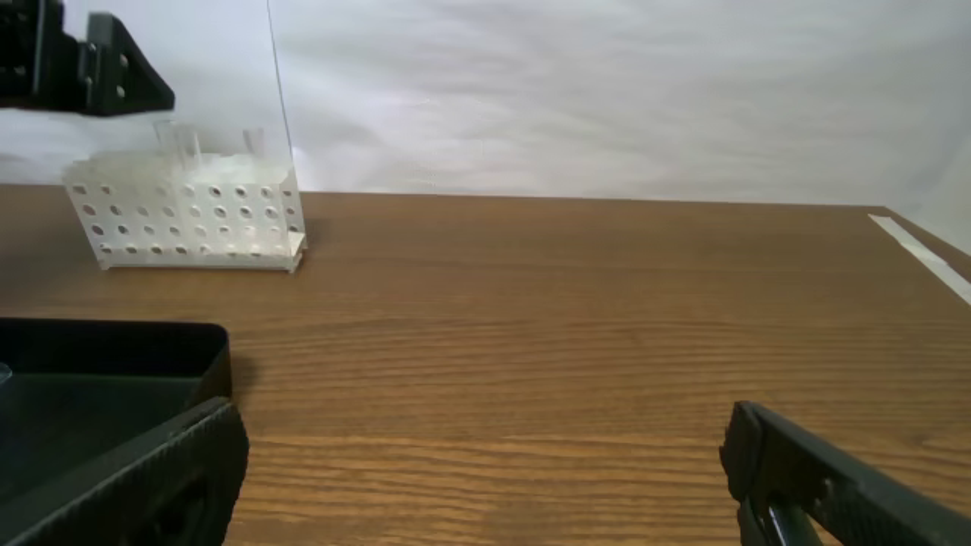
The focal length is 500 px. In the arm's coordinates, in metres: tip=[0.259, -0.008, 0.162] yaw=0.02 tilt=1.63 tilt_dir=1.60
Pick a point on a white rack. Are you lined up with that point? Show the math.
White rack: at (191, 225)
Spot straight below the gripper: below the image
Gap right in the image ≈ -0.281 m
Gap up in the image ≈ 0.315 m
Image right, in the arm's axes = (cos(yaw), sin(yaw)) = (cos(0.02), sin(0.02)) = (1.000, 0.020)
Image up, in the arm's axes = (-sin(yaw), cos(yaw)) = (-0.020, 1.000)
Move = gap right × image right + gap up × image up = -0.281 × (1.000, 0.020) + 0.315 × (-0.020, 1.000) = (-0.287, 0.309) m
Goal = tip + move = (0.259, -0.008) + (-0.287, 0.309) = (-0.028, 0.301) m
Length of the move = √((-0.287)² + 0.309²) = 0.422 m
Lined up (within 0.02 m)? 0.422 ≥ 0.02, so no
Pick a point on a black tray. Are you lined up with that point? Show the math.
Black tray: at (113, 372)
Spot straight below the gripper: below the image
Gap right in the image ≈ -0.258 m
Gap up in the image ≈ 0.165 m
Image right, in the arm's axes = (cos(yaw), sin(yaw)) = (cos(0.02), sin(0.02)) = (1.000, 0.020)
Image up, in the arm's axes = (-sin(yaw), cos(yaw)) = (-0.020, 1.000)
Move = gap right × image right + gap up × image up = -0.258 × (1.000, 0.020) + 0.165 × (-0.020, 1.000) = (-0.261, 0.160) m
Goal = tip + move = (0.259, -0.008) + (-0.261, 0.160) = (-0.002, 0.152) m
Length of the move = √((-0.261)² + 0.160²) = 0.306 m
Lined up (within 0.02 m)? 0.306 ≥ 0.02, so no
